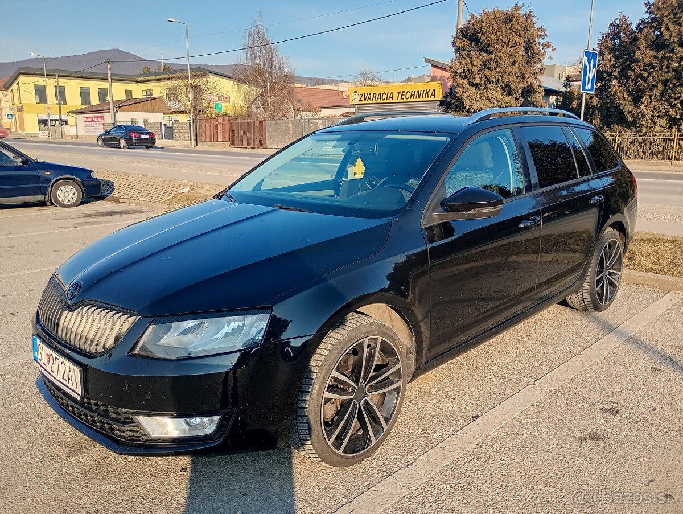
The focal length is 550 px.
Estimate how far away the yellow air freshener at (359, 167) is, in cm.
379.7
